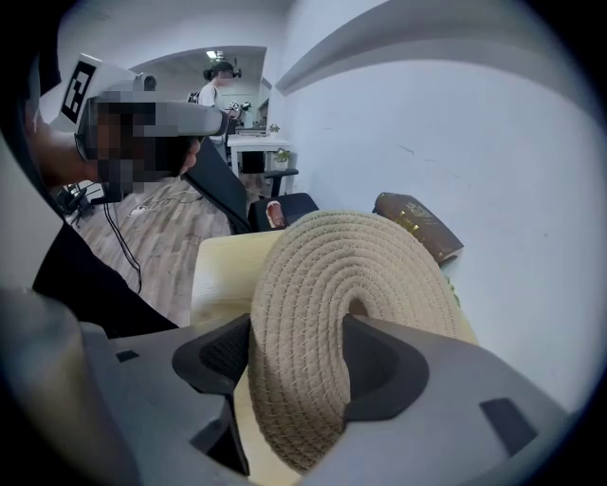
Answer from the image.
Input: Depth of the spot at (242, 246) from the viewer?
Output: About 30.2 cm.
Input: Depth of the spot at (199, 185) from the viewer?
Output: About 36.9 cm.
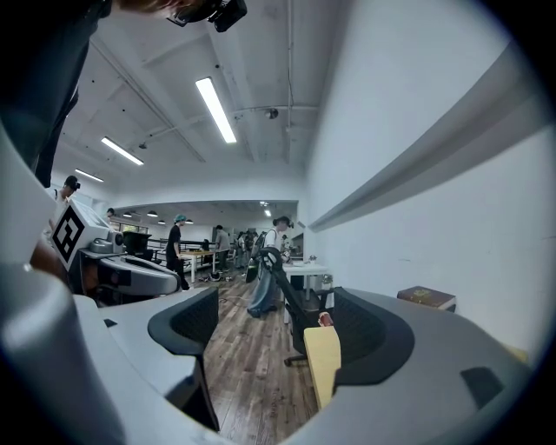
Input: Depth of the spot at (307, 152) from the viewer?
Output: About 247.8 cm.
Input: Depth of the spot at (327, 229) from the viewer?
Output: About 189.2 cm.
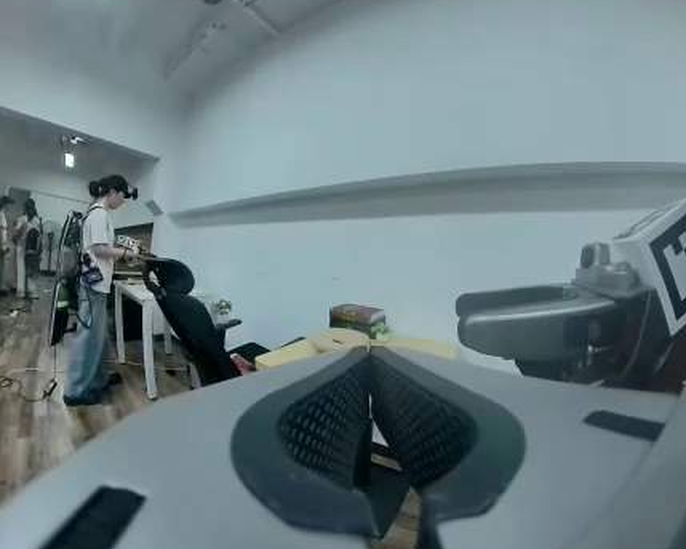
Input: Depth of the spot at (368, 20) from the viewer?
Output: About 102.9 cm.
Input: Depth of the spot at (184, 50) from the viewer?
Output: About 155.7 cm.
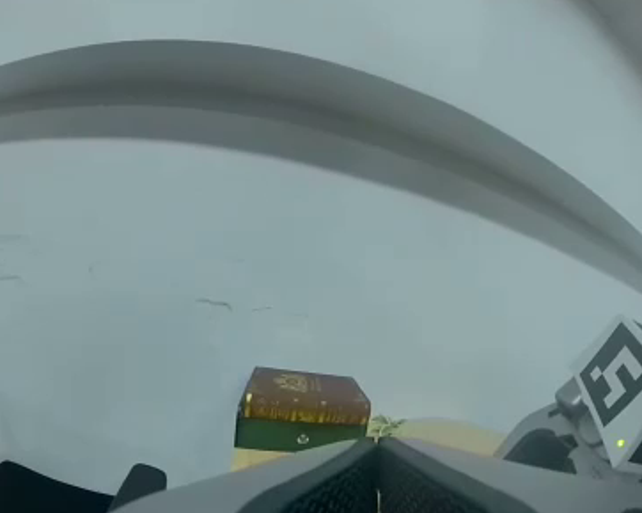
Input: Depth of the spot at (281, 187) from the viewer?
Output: About 61.0 cm.
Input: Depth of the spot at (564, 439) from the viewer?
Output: About 12.4 cm.
